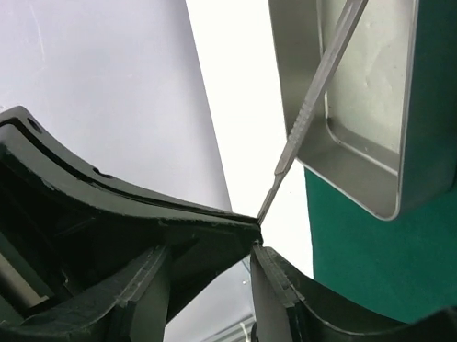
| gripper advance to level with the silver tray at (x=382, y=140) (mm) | 57 |
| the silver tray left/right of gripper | right |
